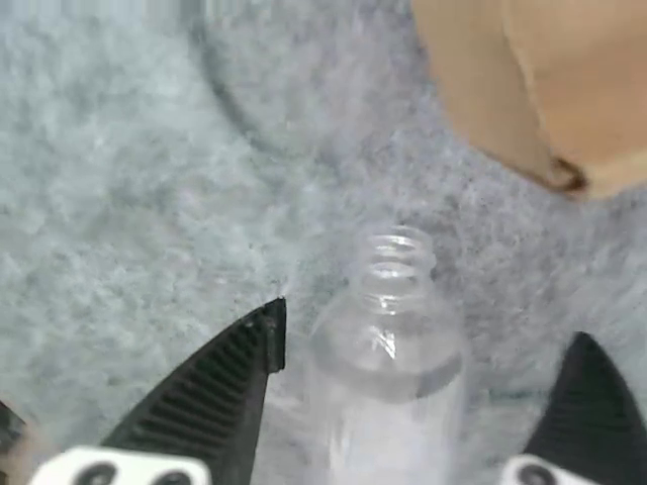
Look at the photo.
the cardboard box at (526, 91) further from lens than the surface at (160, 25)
no
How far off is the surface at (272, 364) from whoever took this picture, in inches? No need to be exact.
5 inches or so.
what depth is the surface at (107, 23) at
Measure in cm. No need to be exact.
About 11 centimetres from the camera.
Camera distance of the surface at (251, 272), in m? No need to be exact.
0.13 metres.
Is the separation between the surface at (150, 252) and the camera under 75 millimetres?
no
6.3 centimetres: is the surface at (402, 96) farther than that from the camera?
yes
